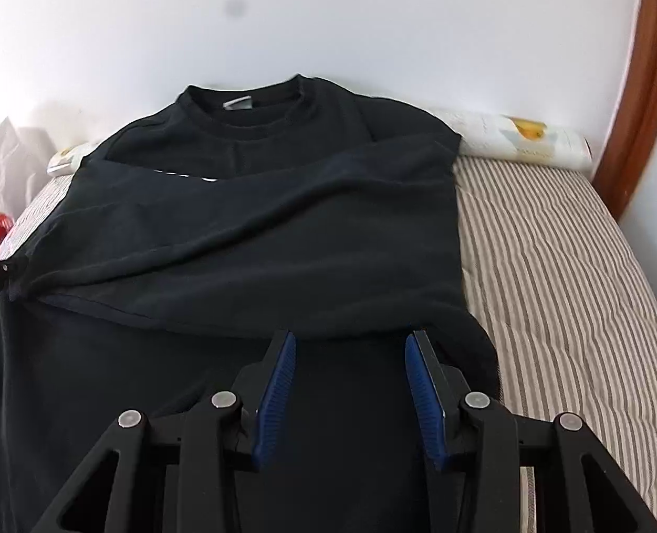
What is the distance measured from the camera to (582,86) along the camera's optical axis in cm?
28.4

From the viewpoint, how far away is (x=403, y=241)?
251 mm

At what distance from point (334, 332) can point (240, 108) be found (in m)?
0.322

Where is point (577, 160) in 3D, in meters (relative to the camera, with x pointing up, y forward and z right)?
(0.136, 0.310, 0.320)

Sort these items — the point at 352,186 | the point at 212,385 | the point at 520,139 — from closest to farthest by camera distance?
the point at 212,385
the point at 352,186
the point at 520,139

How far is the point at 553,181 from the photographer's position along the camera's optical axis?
31.5 cm

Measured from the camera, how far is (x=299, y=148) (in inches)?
13.06

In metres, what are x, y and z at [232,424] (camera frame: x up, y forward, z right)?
(-0.041, 0.074, -0.025)

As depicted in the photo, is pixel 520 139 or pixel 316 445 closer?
pixel 316 445

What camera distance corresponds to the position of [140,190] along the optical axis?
333mm

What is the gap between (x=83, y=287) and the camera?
0.826ft

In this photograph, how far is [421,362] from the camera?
9.9 centimetres

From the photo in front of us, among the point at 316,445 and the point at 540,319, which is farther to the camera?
the point at 540,319

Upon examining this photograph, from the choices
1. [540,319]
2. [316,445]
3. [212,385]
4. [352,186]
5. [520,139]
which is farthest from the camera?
[520,139]

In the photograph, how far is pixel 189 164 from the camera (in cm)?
34.9

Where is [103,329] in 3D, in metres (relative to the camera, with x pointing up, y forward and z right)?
(-0.054, 0.220, -0.189)

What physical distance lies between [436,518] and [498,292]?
0.564ft

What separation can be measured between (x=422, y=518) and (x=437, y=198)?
0.250 metres

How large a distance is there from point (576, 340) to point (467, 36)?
0.345 metres

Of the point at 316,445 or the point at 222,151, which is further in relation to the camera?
the point at 222,151

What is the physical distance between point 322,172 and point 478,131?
19.4cm

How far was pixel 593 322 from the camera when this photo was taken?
19.7 cm

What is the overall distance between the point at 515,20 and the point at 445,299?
34.8 cm
